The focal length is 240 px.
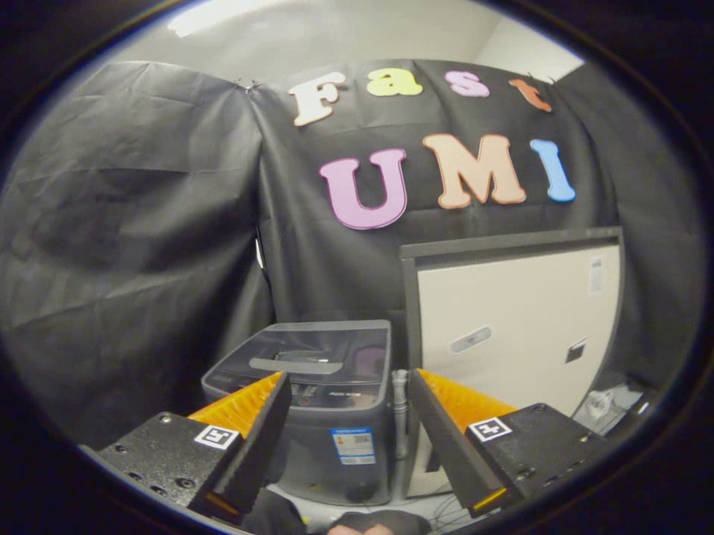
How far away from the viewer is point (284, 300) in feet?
1.27

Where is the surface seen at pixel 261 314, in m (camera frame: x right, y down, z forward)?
(-0.163, 0.091, 0.387)

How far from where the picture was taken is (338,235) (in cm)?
38.0

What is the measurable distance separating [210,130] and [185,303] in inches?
14.83

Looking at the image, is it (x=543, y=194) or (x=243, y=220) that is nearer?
(x=543, y=194)

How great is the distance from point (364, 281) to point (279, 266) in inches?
5.64

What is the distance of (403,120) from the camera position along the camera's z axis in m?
0.33

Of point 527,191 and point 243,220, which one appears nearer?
point 527,191

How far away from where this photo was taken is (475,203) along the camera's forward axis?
1.100 feet

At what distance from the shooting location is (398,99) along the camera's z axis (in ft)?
1.06

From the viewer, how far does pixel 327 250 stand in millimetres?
384

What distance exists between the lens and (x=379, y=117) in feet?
1.11

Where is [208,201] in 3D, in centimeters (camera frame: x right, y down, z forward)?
(-25.0, -13.1, 34.5)

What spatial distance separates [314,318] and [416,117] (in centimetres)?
42.4

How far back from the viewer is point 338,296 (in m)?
0.38

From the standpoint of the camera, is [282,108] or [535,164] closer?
[535,164]

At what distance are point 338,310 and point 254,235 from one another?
210 millimetres

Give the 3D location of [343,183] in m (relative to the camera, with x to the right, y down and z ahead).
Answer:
(-0.021, -0.153, 0.367)

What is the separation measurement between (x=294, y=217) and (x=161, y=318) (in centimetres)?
28.8

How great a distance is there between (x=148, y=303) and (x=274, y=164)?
13.30 inches

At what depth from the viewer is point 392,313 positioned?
1.207ft
